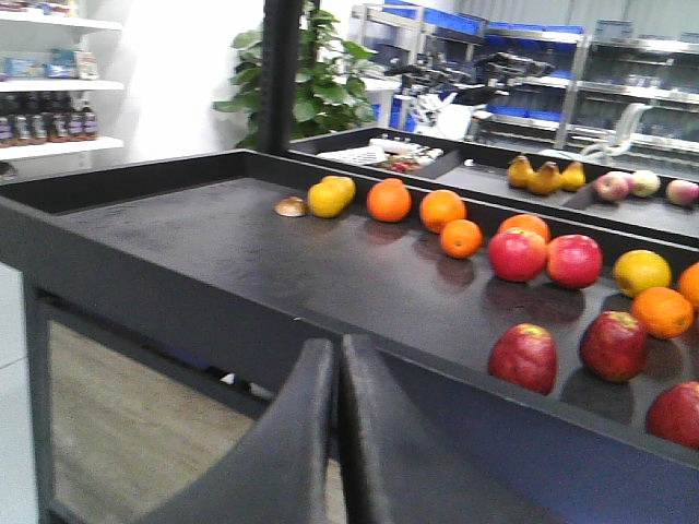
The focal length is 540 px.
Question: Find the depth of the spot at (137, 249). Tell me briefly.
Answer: Roughly 71.3 centimetres.

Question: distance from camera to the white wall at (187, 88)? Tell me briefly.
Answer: Approximately 284.2 centimetres.

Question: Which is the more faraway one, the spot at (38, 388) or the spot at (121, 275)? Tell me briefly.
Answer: The spot at (38, 388) is the farther one.

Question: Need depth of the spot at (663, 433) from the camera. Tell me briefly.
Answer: I'd estimate 52.1 centimetres.

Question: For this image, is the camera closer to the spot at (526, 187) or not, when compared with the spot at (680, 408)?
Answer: no

